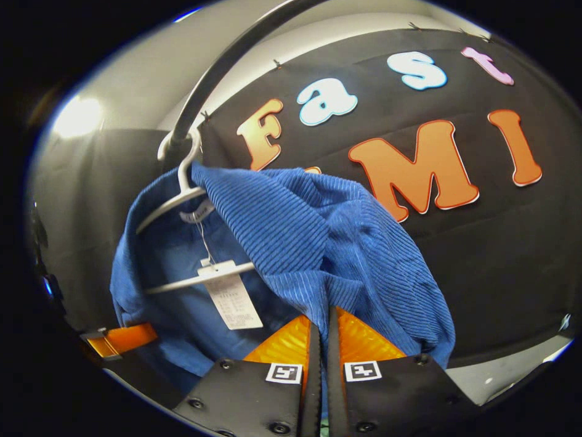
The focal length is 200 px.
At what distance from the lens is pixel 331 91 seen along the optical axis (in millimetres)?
583

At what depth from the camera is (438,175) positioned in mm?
459

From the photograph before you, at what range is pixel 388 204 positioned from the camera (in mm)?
558

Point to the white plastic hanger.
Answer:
(183,195)

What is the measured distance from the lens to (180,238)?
20.2 cm

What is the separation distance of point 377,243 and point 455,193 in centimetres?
52.3

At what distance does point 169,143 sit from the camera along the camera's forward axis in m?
0.186

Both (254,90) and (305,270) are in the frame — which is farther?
(254,90)

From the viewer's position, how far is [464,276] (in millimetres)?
458

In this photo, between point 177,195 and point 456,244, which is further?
point 456,244

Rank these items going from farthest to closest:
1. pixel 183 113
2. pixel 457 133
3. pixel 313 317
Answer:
pixel 457 133 → pixel 183 113 → pixel 313 317

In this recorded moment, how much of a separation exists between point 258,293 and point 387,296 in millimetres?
130

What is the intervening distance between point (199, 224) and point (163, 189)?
62mm

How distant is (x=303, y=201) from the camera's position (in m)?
0.173

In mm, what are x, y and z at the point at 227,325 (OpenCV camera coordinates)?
(-78, 136, 186)

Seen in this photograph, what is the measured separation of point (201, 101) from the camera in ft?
0.454

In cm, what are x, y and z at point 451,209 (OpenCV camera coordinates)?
(48.6, -3.6, 45.6)

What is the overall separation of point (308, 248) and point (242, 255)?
0.257 ft
